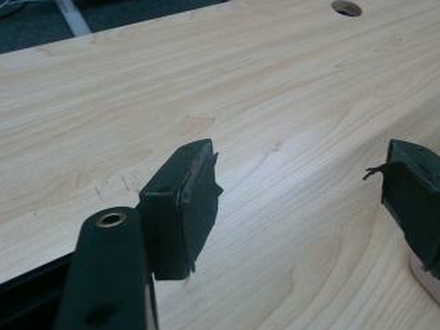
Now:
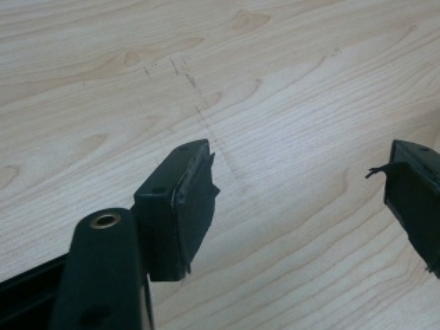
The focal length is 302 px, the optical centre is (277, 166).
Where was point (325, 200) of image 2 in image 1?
[274, 302]
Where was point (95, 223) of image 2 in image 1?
on the gripper
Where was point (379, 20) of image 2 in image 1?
[315, 108]
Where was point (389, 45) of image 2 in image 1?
[326, 132]
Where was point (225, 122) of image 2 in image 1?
hidden
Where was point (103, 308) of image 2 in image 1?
on the gripper
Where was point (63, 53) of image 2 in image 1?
[14, 183]
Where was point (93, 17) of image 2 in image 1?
[45, 141]
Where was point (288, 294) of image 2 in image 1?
out of view
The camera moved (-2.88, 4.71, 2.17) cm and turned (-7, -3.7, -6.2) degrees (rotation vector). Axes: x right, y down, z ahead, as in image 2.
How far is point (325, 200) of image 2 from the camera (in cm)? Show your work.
Match in image 1: (274, 302)
Lens distortion: small
With the camera's turn undone = (274, 302) rotated by (7, 3.7, 6.2) degrees = (281, 260)
Shift in y = 260 - 200 = 60 px
Pixels from centre = 260 - 166 = 94 px
Depth = (focal length * move down - pixels from centre * move ahead) / shift = (302 * 4.71 - 94 * 2.17) / 60 = (1422.42 - 203.98) / 60 = 1218.44 / 60 = 20.3 cm
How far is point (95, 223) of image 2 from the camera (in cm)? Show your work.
Match in image 1: it moves with the camera, so can't triangulate
Estimated depth ≈ 7.0 cm
